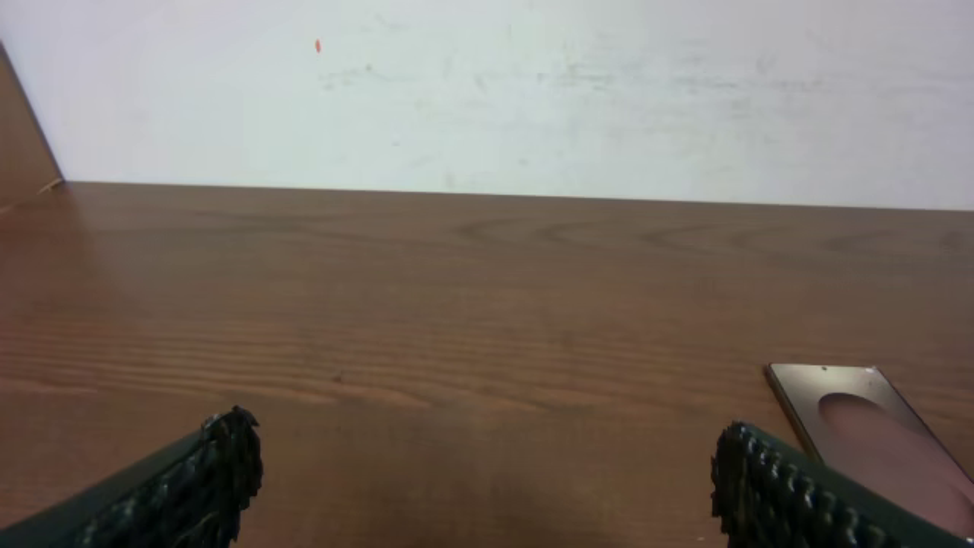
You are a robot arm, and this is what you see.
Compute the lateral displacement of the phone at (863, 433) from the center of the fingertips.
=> Right: 9.2in
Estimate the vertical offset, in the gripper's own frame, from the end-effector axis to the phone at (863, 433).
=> Down: 5.9in
